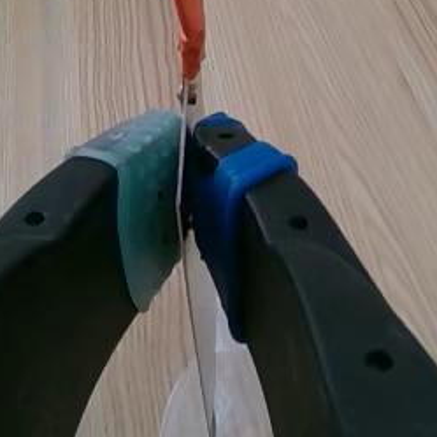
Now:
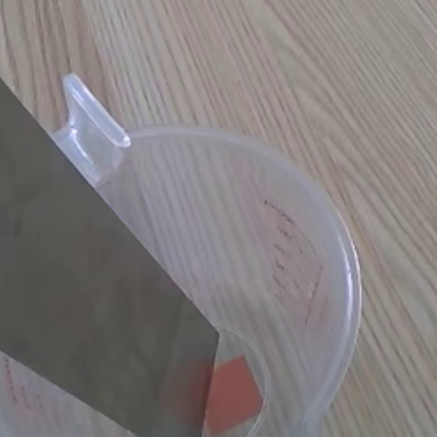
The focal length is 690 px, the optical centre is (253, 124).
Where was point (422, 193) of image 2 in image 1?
out of view
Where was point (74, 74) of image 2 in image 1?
hidden
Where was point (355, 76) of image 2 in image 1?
[430, 259]
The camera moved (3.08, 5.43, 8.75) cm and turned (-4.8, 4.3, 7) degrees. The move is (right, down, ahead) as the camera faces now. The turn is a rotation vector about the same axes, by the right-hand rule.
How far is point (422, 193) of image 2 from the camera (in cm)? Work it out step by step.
Match in image 1: out of view, so can't triangulate
Depth ≈ 27.4 cm
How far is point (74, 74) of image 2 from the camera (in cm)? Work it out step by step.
Match in image 1: hidden, so can't triangulate
Depth ≈ 31.9 cm
